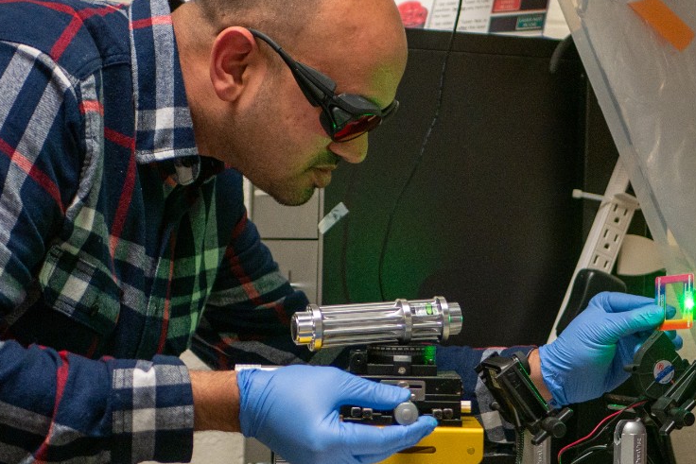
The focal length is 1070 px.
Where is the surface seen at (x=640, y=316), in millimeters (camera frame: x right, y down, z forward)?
(319, 92, 1156)

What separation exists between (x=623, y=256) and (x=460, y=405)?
21.5 inches

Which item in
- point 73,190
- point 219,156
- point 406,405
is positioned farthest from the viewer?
point 219,156

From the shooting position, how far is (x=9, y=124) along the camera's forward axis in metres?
1.09

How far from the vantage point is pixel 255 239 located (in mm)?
1537

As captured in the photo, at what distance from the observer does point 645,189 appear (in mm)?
1318

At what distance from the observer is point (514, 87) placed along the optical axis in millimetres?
1574

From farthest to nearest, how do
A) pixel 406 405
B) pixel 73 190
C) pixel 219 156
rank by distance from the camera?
pixel 219 156 → pixel 73 190 → pixel 406 405

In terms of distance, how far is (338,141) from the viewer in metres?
1.30

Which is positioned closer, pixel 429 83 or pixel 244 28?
pixel 244 28

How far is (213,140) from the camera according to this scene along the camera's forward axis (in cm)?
136

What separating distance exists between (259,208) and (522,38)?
19.2 inches

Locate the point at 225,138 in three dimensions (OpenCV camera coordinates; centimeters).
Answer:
(-15, -12, 135)

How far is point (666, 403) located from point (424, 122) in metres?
0.64

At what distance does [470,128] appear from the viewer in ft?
5.12

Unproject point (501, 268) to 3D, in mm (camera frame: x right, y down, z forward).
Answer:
(223, 54, 1550)

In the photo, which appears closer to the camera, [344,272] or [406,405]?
[406,405]

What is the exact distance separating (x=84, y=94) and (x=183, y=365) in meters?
0.32

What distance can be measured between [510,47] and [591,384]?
56 cm

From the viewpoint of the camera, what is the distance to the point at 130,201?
1.24m

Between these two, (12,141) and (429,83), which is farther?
(429,83)

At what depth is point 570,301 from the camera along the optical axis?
56.4 inches

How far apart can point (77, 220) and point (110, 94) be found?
0.52 feet
